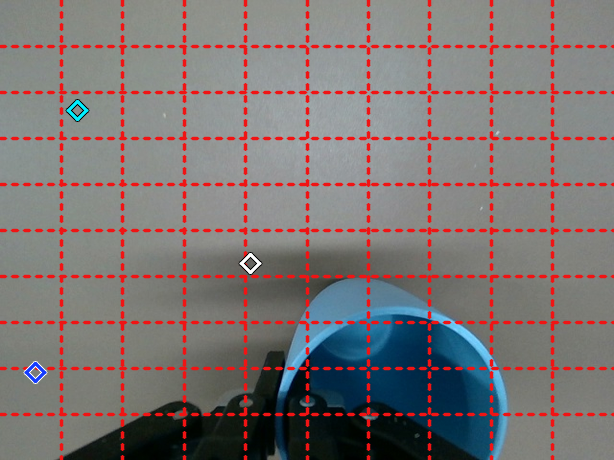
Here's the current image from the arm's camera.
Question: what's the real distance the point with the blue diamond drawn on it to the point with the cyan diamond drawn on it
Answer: 161 mm

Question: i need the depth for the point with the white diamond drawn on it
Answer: 216 mm

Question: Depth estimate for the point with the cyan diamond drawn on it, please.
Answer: 205 mm

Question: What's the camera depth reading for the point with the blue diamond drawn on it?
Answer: 227 mm

